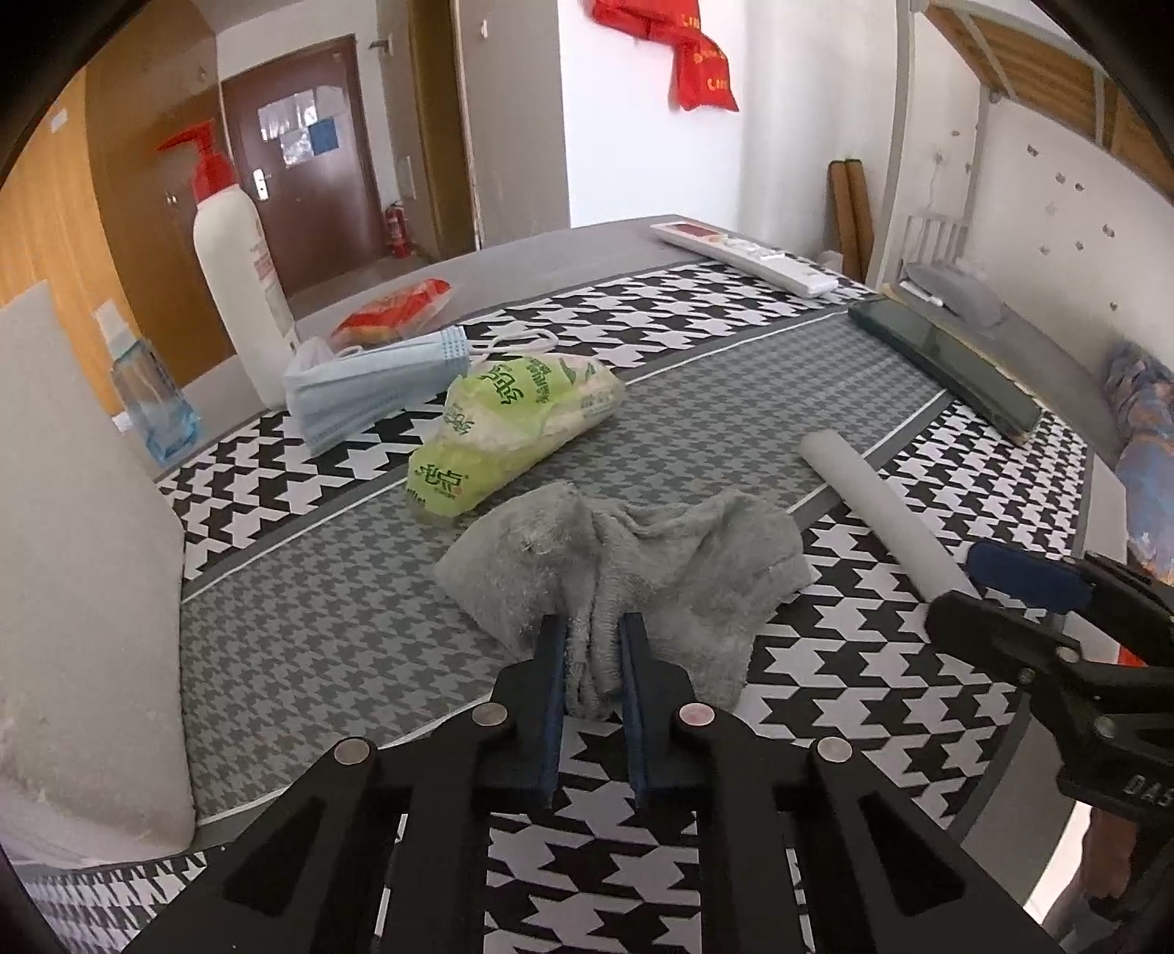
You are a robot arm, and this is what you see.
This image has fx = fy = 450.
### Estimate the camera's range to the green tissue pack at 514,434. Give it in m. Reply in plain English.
The green tissue pack at 514,434 appears at a camera distance of 0.146 m.

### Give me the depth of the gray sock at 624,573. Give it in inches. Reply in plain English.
Relative to the camera, the gray sock at 624,573 sits at a depth of 4.9 in.

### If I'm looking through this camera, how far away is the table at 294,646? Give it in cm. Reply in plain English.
Along the camera's viewing axis, the table at 294,646 is 13.1 cm out.

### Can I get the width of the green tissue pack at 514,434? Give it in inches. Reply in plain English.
A grasp on the green tissue pack at 514,434 requires a jaw opening of about 1.6 in.

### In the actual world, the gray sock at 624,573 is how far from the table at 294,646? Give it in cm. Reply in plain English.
A string stretched from the gray sock at 624,573 to the table at 294,646 would measure 12.0 cm.

